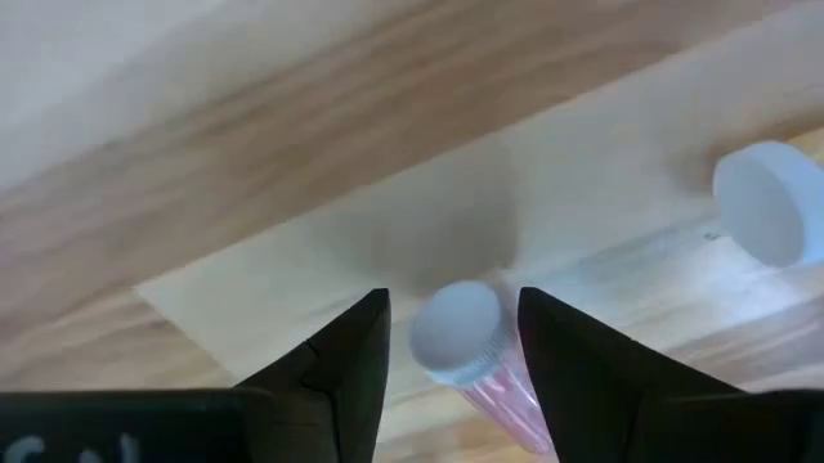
claw alignment to the pink bottle at pixel (479, 363) (cm): right by 0.5 / down by 0.7
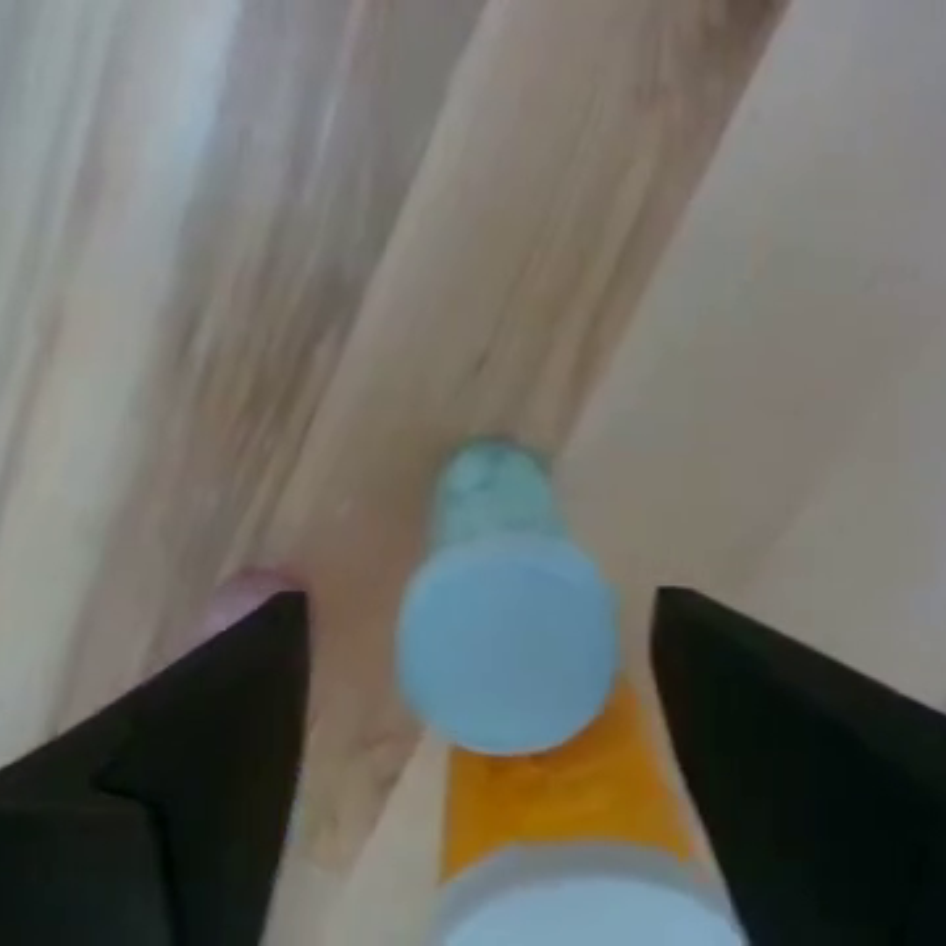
claw alignment to the orange bottle at pixel (540, 787) (cm): right by 0.9 / down by 2.5
